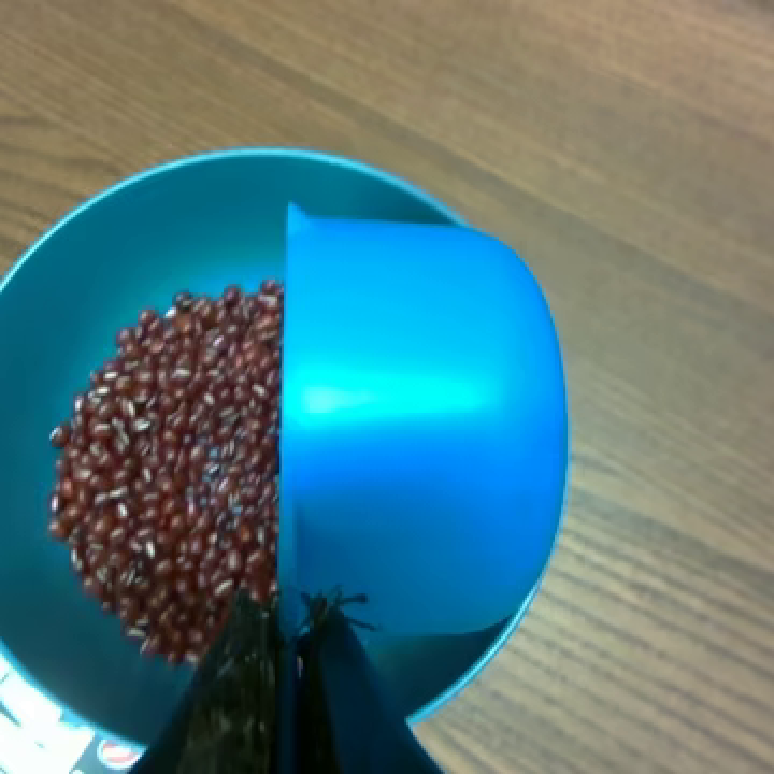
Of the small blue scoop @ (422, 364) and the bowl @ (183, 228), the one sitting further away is the bowl.
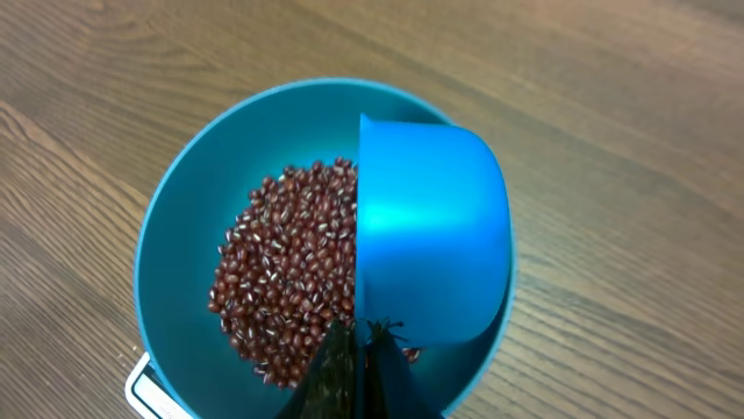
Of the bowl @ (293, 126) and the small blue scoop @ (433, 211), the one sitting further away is the bowl.
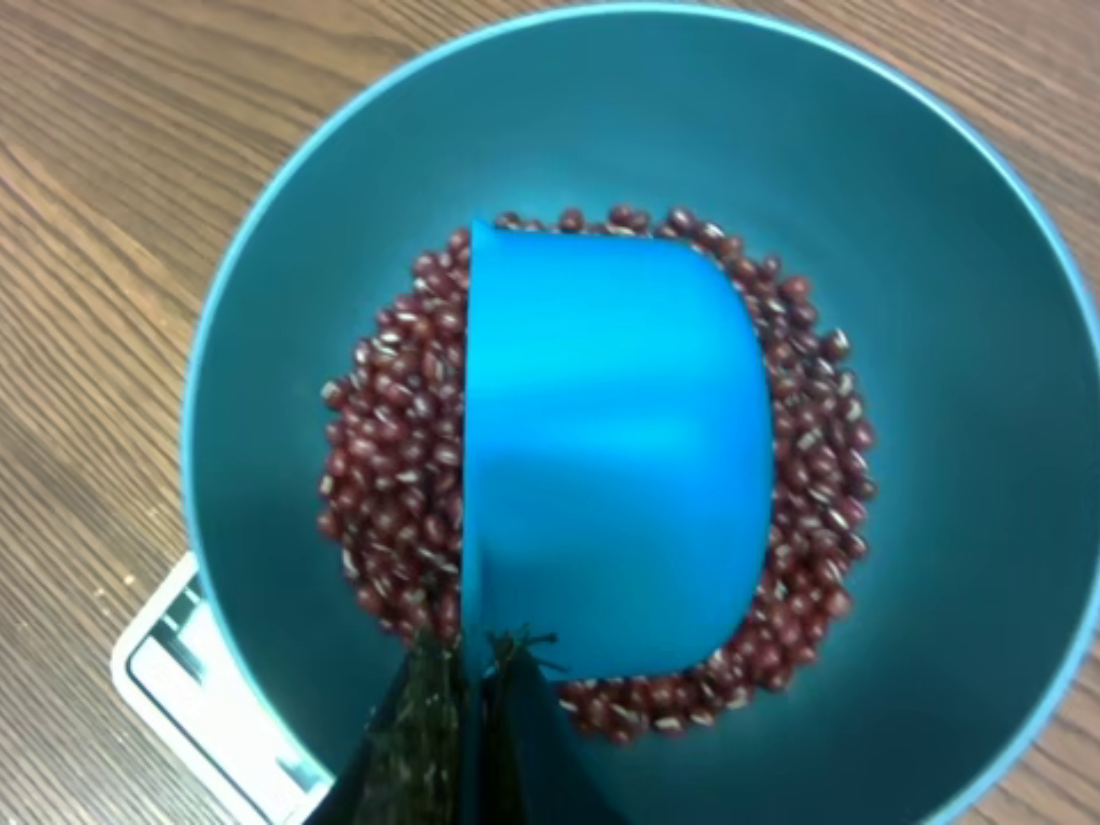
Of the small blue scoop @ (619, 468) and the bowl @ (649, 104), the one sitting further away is the bowl.
